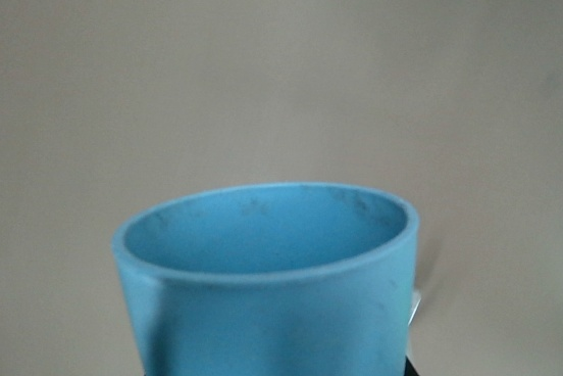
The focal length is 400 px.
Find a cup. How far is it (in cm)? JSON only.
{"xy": [267, 291], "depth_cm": 8.3}
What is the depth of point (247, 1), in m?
0.41
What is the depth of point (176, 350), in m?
0.09
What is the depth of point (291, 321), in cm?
8.6
